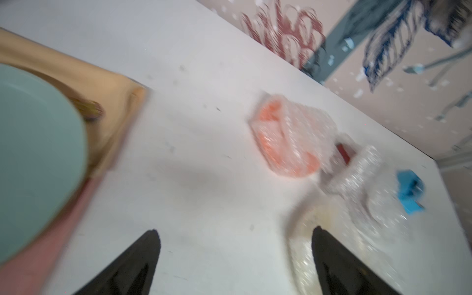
What's the sideways correction so the jaws line up with the bubble wrap at [295, 130]? -> right 10 centimetres
how far forward must the claw go to be level with the bubble wrap at [295, 130] -> 19 centimetres
